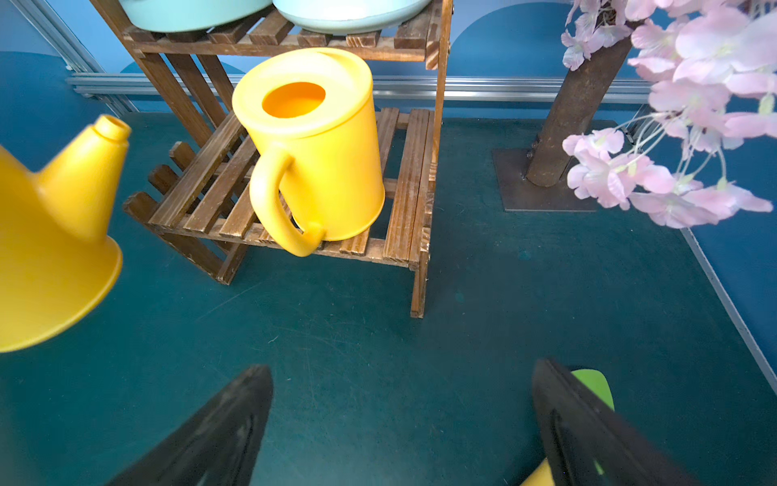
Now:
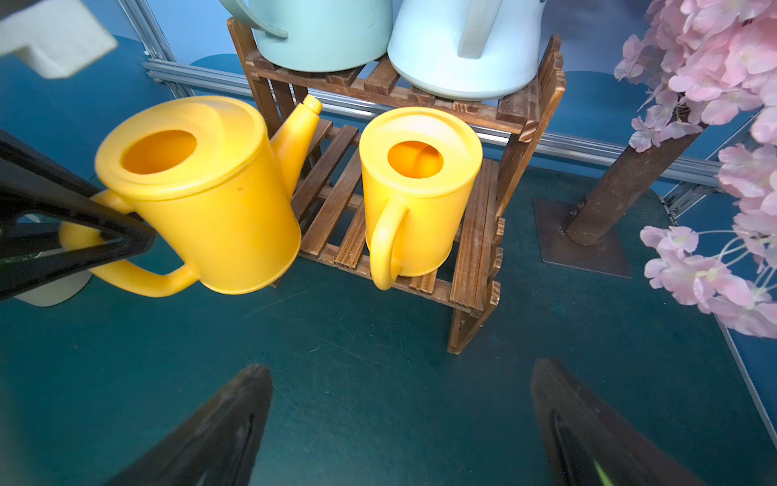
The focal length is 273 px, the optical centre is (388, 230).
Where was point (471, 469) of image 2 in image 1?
[442, 429]
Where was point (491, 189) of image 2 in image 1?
[428, 139]
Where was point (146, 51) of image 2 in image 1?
[67, 66]
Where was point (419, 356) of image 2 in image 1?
[382, 326]
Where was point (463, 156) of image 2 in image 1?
[347, 86]
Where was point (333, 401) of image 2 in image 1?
[296, 387]
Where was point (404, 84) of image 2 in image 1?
[296, 31]
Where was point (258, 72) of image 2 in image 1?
[140, 47]
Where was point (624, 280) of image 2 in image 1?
[589, 215]
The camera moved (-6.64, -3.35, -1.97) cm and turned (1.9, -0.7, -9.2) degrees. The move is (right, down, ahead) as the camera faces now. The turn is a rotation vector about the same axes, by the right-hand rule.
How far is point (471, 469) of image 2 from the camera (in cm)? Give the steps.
Same point in image 1: (442, 429)
Lens distortion: small, but non-square pixels can throw off triangulation
Depth by eye ≈ 31.1 cm
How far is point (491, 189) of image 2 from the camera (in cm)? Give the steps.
Same point in image 1: (428, 139)
Lens distortion: small
Without the rotation = (428, 139) rotated by (-1.9, 0.7, 9.2) degrees = (444, 156)
Disparity in x = 444 − 491 = -47 px
Pixels from centre = 444 − 388 = 56 px
Depth = (focal length × move right − pixels from centre × move ahead) / disparity = (273 × (-6.64) − 56 × (-1.97)) / (-47) = (-1812.72 − (-110.32)) / (-47) = -1702.4 / (-47) = 36.2 cm
